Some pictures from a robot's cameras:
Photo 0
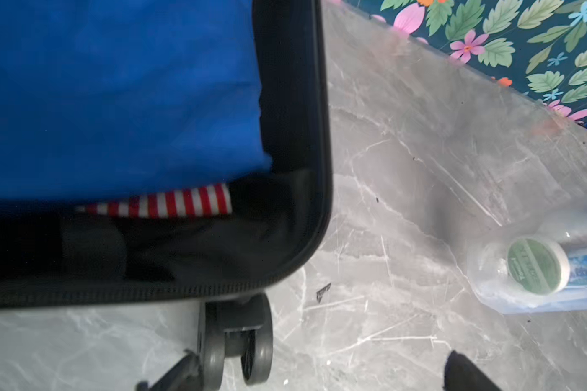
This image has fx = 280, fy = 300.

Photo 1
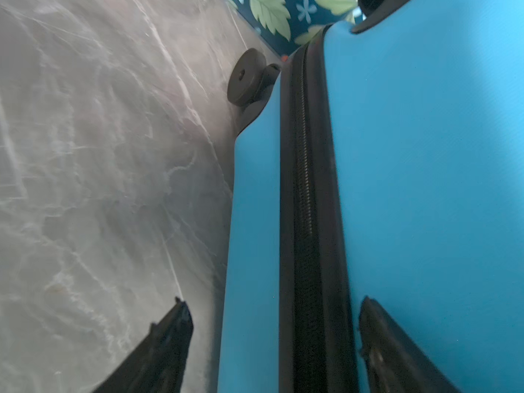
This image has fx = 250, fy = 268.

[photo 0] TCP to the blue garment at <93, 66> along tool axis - 4.8 inches
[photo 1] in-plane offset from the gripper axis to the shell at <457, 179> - right: 2.5 inches, then up: 1.8 inches
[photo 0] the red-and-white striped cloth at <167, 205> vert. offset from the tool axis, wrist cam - up: 0.7 inches
